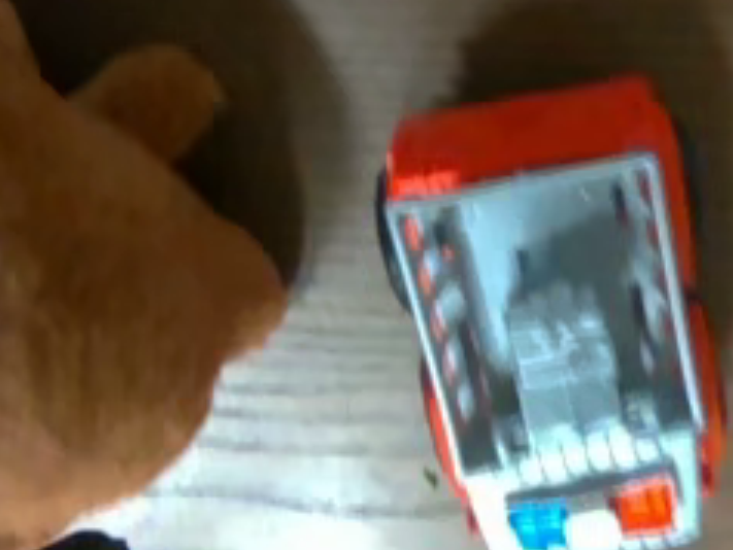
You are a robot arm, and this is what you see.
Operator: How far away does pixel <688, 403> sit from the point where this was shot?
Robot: 16.0 cm
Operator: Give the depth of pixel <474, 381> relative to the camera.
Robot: 16.5 cm
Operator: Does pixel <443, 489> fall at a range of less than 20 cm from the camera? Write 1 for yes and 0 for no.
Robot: 0
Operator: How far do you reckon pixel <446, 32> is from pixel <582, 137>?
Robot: 5.9 cm
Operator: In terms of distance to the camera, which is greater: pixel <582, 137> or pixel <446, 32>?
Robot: pixel <446, 32>
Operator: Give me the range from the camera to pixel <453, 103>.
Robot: 21.6 cm
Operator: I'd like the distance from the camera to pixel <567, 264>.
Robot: 15.6 cm
